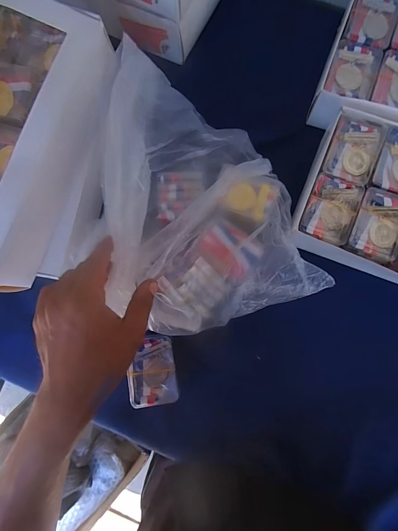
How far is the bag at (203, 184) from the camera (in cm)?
31.7
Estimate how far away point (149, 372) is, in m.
0.33
